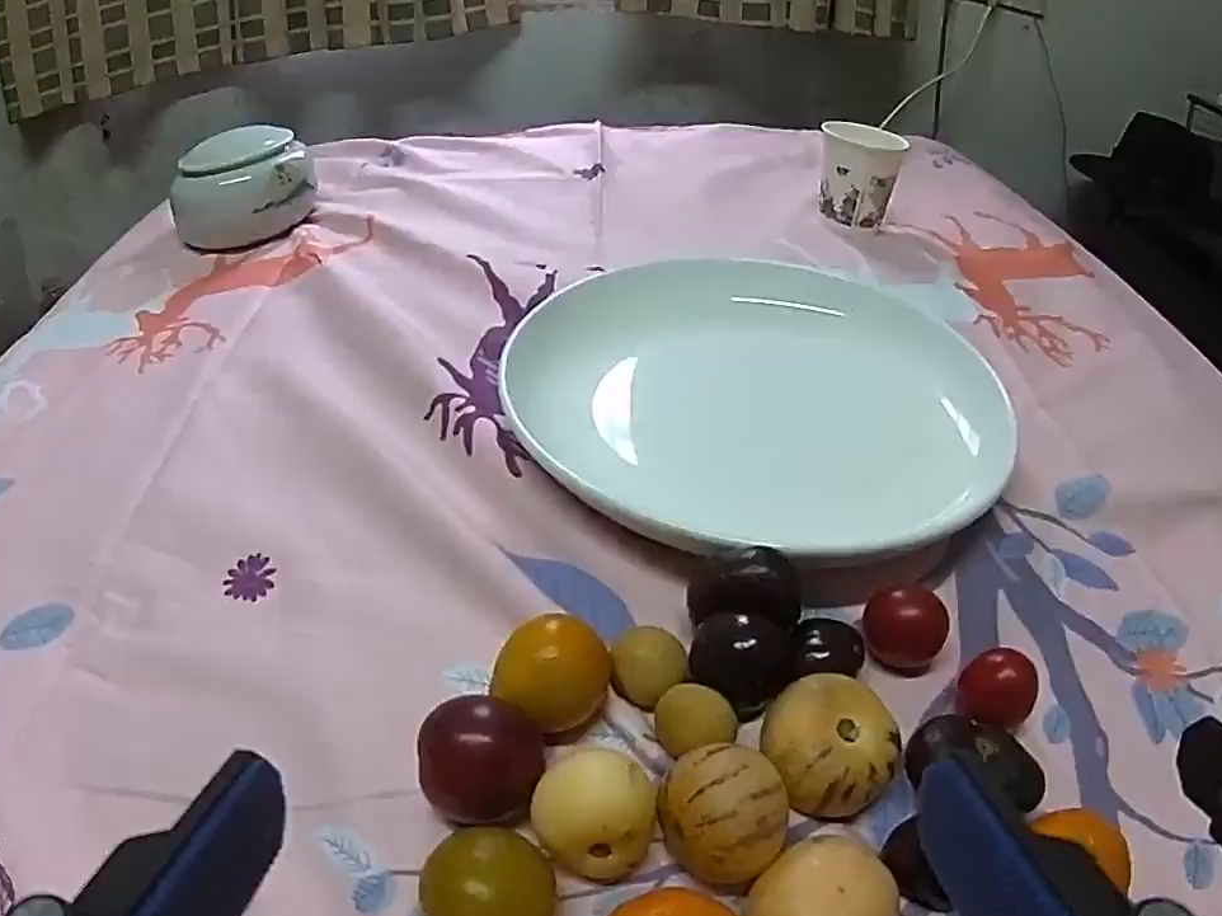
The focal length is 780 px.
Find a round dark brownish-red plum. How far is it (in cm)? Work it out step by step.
Position in the image: (480, 748)
Endpoints: (418, 759), (545, 759)
Size in pixels = 545 - 418 = 127 px
Real size ≈ 3.8 cm
Distance = focal length * real size / size in pixels = 780 * 3.8 / 127 = 23.3 cm
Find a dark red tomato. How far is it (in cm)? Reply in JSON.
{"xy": [995, 691], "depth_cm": 24.4}
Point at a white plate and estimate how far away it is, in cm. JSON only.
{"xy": [798, 410], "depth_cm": 39.0}
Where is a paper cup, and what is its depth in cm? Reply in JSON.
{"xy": [861, 158], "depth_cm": 52.6}
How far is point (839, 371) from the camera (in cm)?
41.6
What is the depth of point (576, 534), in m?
0.328
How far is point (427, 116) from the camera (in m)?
1.149
